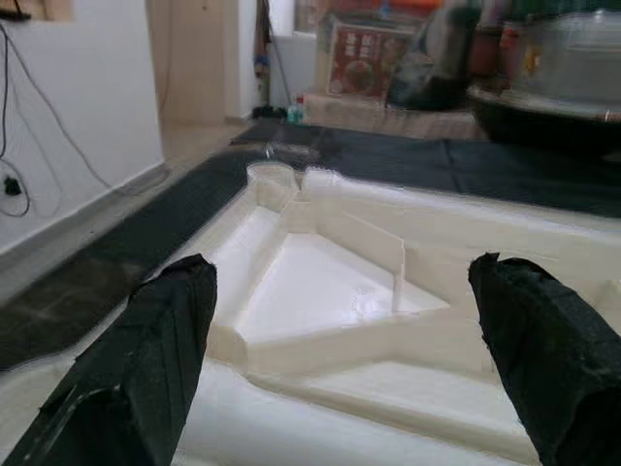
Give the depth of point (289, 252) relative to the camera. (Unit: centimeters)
Approximately 30.8 centimeters.
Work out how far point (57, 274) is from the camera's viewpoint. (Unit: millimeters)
Approximately 294 millimeters.
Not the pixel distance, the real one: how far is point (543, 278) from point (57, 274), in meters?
Approximately 0.322 meters.
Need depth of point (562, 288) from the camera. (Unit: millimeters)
Approximately 80 millimeters.
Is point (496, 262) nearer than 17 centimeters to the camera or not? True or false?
True.
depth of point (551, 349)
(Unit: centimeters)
Approximately 7.1 centimeters.
